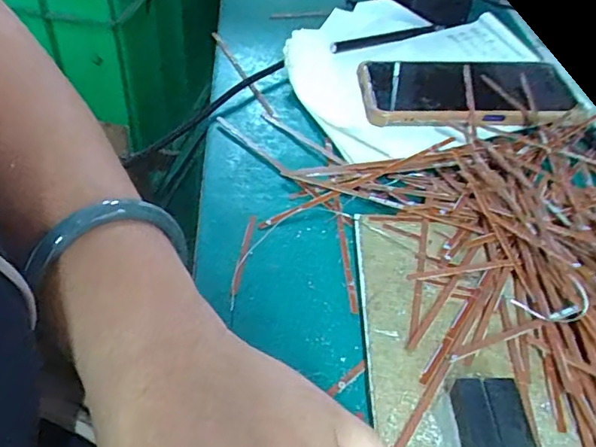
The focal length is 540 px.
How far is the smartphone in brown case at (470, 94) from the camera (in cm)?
40.6
